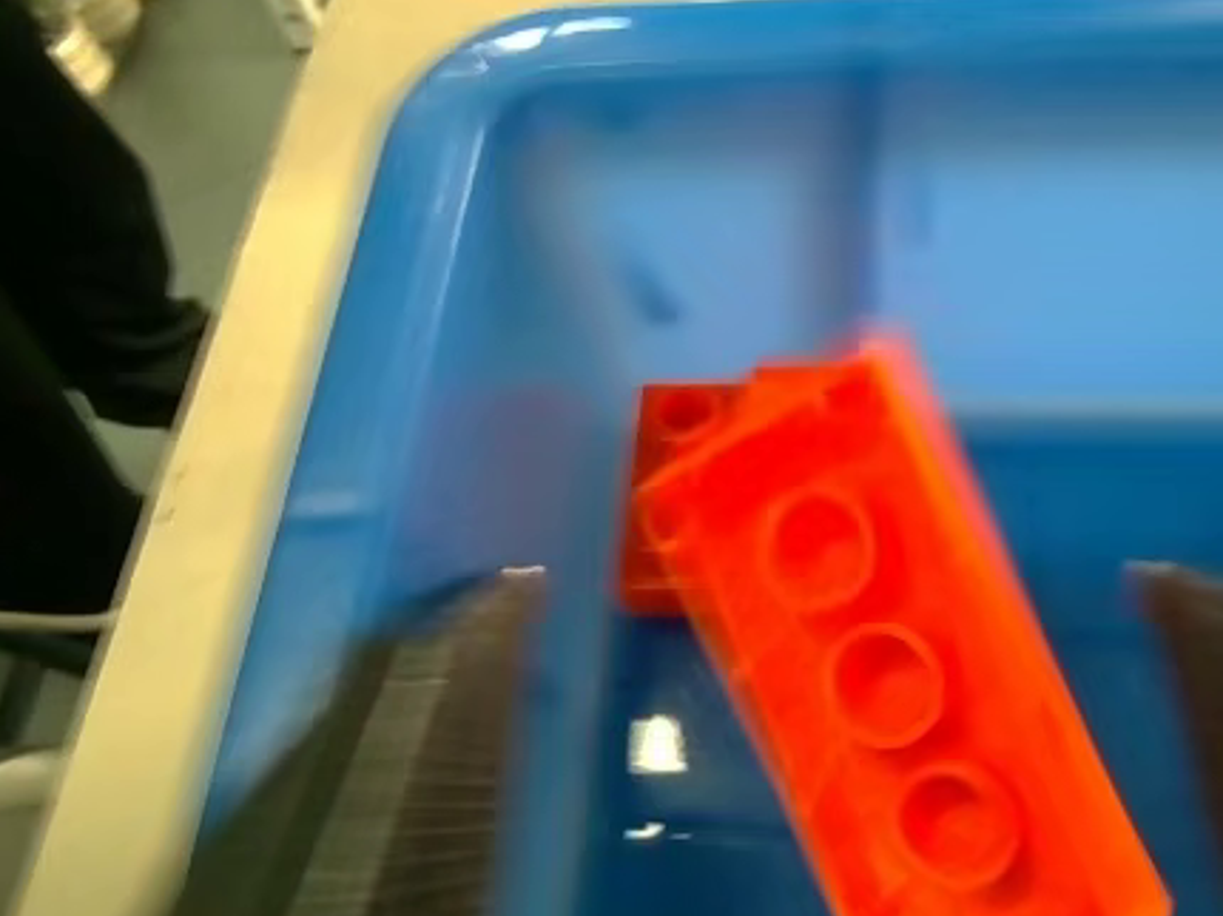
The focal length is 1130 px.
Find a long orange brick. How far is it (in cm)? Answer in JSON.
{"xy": [905, 704], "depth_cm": 11.4}
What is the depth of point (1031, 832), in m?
0.11
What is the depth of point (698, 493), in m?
0.13
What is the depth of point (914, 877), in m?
0.11
